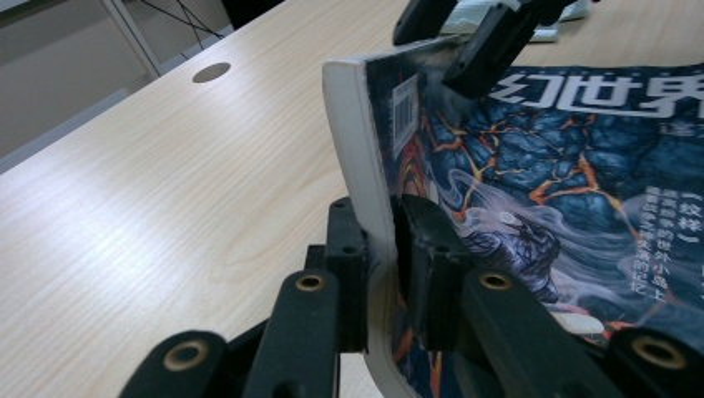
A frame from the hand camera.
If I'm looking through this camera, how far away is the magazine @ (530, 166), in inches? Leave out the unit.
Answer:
8.2
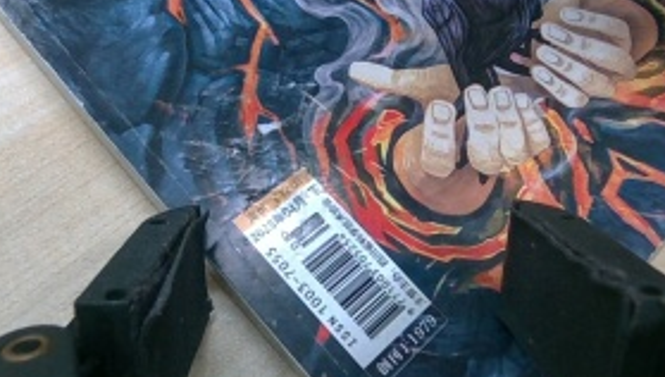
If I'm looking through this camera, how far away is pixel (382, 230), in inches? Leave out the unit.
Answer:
4.3
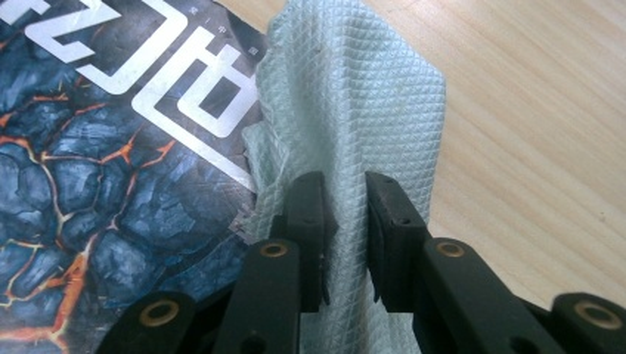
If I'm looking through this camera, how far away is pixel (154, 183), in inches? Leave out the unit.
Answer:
4.2
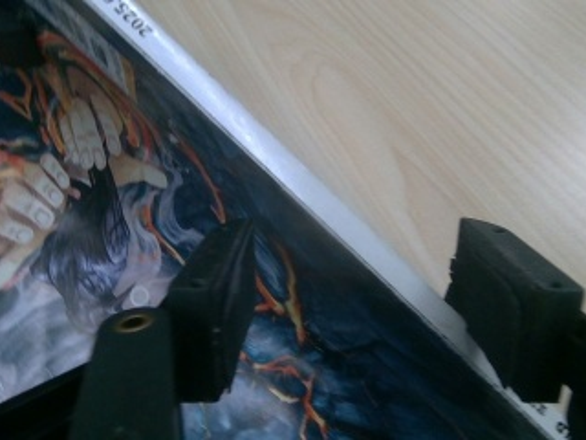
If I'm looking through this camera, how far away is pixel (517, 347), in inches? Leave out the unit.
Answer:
2.7
